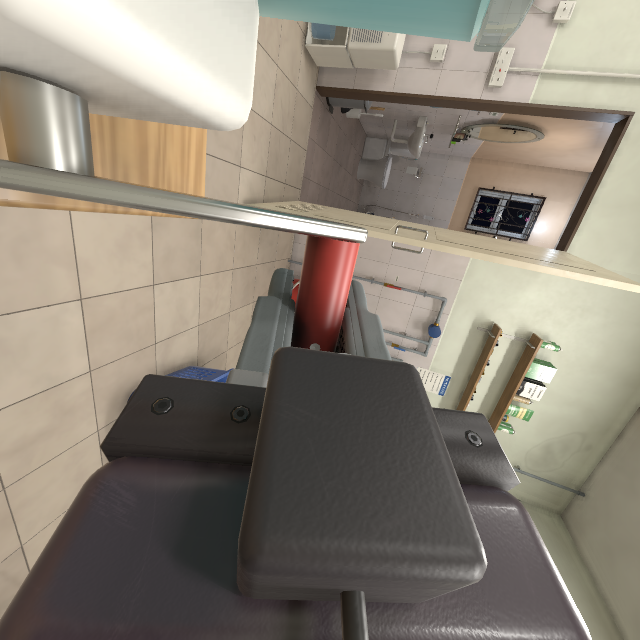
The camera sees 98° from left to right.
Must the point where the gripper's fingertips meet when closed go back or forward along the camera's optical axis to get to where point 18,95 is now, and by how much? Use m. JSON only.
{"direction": "back", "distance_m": 0.099}

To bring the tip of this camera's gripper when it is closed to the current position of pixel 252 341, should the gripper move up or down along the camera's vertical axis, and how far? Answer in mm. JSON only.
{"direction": "down", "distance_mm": 22}

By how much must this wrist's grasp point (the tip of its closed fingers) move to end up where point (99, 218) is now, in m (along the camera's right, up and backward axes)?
(-0.766, 0.340, -0.805)

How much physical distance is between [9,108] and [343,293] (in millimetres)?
100

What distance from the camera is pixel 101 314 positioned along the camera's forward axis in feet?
3.49

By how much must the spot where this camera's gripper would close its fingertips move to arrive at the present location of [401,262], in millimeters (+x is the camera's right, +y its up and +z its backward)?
(693, 473, -2181)

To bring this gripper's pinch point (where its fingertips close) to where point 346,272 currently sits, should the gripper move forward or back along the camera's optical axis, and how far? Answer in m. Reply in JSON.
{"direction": "back", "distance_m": 0.047}

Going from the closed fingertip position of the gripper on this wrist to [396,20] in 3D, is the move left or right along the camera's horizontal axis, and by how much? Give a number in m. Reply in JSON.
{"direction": "right", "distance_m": 0.024}

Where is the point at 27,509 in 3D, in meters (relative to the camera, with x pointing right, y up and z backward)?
(-1.066, -0.691, -1.007)

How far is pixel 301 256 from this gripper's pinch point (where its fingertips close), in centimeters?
251.9

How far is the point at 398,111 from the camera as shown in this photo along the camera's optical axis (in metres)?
2.96

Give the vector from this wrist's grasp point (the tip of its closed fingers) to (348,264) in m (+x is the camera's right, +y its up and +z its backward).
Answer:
(0.014, 0.008, 0.048)

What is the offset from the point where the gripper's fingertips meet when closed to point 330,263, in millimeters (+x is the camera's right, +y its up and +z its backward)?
(7, 8, 51)

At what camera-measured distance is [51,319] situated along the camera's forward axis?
91.1 centimetres

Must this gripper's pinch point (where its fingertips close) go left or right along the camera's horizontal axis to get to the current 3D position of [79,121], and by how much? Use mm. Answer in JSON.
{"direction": "left", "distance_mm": 55}

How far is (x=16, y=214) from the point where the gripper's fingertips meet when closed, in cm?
106.8

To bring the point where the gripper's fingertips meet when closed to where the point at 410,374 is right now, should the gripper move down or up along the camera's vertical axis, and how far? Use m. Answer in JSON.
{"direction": "down", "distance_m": 0.025}

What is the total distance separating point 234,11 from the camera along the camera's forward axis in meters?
0.06
